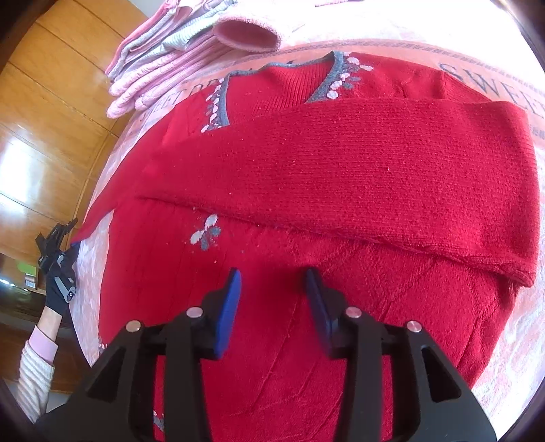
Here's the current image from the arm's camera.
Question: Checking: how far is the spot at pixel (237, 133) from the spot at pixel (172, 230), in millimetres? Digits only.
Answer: 111

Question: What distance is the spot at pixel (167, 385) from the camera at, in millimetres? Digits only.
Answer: 41

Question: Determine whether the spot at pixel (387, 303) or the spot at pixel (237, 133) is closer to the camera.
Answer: spot at pixel (387, 303)

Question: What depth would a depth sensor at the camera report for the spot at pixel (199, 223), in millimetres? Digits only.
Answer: 167

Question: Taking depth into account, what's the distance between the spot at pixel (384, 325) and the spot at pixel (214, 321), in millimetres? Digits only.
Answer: 73

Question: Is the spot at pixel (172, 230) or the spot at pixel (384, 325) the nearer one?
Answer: spot at pixel (384, 325)

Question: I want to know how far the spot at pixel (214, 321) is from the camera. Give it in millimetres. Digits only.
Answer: 77

